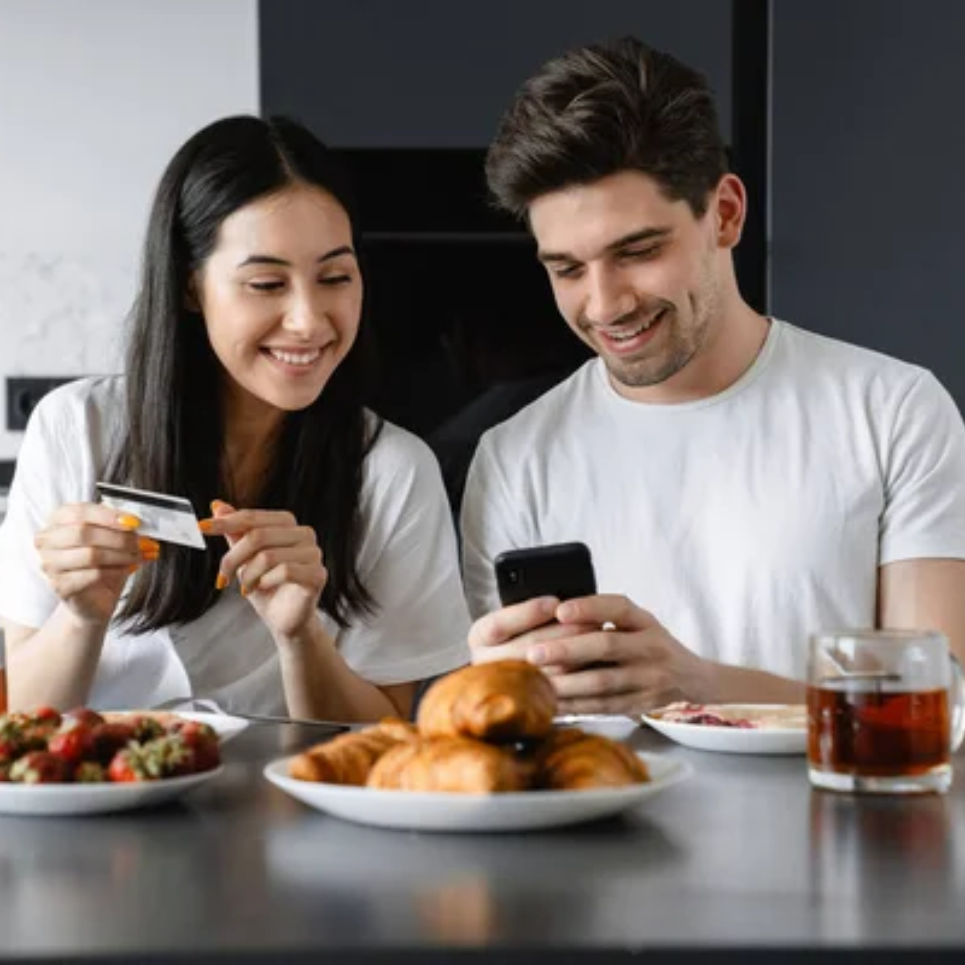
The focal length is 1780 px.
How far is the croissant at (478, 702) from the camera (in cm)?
108.8
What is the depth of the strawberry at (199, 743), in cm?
119.7
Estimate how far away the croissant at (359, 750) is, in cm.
113.5
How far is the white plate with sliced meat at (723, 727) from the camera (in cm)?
139.7
